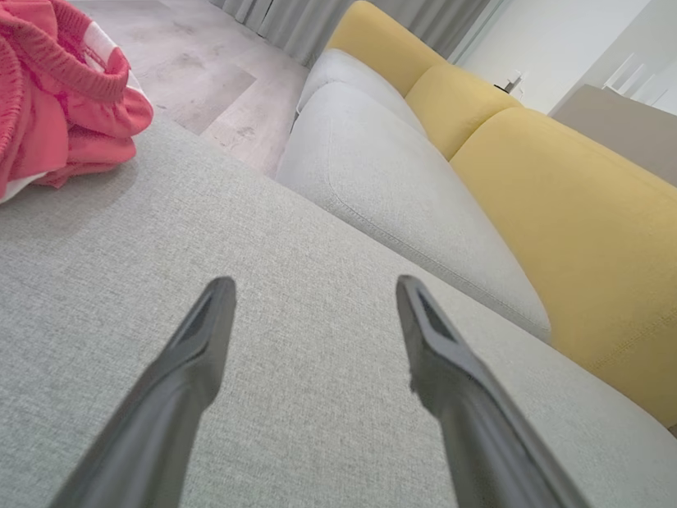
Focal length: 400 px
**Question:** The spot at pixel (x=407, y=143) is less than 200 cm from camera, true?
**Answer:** Yep

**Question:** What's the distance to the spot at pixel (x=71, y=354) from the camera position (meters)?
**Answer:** 0.167 m from the camera.

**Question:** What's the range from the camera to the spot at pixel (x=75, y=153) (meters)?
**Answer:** 0.220 m from the camera.

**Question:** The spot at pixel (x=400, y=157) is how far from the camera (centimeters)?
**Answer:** Roughly 94.0 cm from the viewpoint.

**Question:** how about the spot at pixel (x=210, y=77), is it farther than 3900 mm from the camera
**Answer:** Nope

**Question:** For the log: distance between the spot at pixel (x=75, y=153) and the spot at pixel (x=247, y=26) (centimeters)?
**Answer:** I get 366.3 cm.

